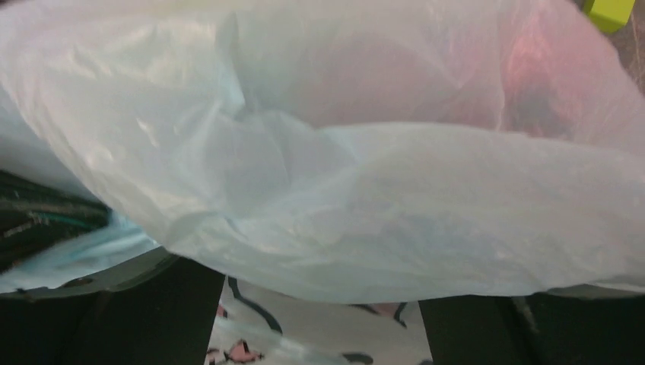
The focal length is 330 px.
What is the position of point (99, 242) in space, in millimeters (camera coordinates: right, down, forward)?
(-135, 35, 198)

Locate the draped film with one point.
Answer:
[341, 189]

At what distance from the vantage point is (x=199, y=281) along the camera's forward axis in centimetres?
11.1

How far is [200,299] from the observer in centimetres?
11.2

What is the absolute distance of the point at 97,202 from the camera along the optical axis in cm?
20.1

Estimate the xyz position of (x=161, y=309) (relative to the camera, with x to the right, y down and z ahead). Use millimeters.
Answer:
(-42, 33, 85)

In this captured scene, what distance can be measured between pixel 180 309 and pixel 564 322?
0.09 metres

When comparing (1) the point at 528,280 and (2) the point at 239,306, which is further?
(2) the point at 239,306

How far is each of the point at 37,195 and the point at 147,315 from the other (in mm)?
147

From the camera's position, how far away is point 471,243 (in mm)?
75

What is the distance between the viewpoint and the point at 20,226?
169 millimetres

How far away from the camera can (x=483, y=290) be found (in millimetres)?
76

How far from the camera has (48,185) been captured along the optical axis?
0.604 feet

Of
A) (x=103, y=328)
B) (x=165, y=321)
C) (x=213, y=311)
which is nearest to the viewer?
(x=103, y=328)

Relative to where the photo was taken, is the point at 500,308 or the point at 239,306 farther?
the point at 239,306

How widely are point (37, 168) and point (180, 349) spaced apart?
157 mm

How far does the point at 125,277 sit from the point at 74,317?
0.02m

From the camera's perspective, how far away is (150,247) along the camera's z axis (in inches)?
7.84
